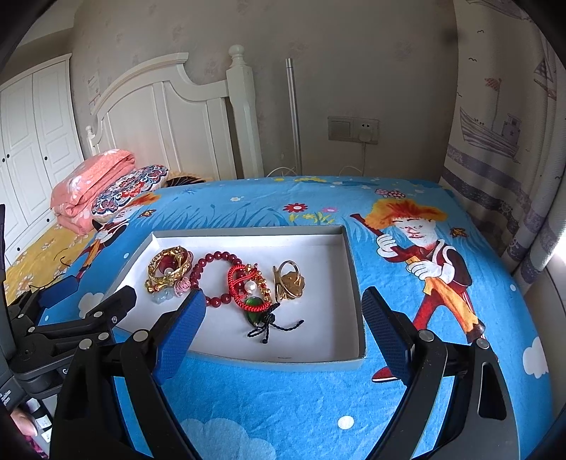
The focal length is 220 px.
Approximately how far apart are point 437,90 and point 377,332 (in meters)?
0.791

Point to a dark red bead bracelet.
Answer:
(209, 265)

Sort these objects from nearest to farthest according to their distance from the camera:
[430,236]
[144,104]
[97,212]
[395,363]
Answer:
1. [395,363]
2. [430,236]
3. [97,212]
4. [144,104]

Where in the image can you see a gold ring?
(288, 281)

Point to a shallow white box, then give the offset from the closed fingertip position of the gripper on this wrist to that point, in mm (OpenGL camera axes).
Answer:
(333,340), offset (44, -62, -53)

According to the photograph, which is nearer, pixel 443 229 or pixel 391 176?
pixel 443 229

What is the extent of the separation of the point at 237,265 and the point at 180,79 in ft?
2.970

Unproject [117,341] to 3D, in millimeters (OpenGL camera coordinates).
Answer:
(-200, -129, -180)

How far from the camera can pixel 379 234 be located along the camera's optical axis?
302 millimetres

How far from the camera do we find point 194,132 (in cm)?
81.9

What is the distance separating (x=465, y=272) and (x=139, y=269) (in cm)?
46.2

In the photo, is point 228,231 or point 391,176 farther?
point 391,176

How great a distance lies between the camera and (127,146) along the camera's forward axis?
1007 mm

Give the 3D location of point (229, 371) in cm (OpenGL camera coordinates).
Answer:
(-5.0, -12.5, -16.5)

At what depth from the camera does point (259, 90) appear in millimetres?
685

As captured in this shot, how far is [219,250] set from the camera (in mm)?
292

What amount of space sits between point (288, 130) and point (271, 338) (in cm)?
74.1

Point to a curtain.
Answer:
(513, 142)

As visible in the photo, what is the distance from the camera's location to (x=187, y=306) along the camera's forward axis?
0.091 meters

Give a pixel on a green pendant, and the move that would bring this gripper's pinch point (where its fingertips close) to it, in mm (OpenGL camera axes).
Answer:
(254, 306), offset (-31, -35, -77)

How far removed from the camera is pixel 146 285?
0.246 metres

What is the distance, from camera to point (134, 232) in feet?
1.208
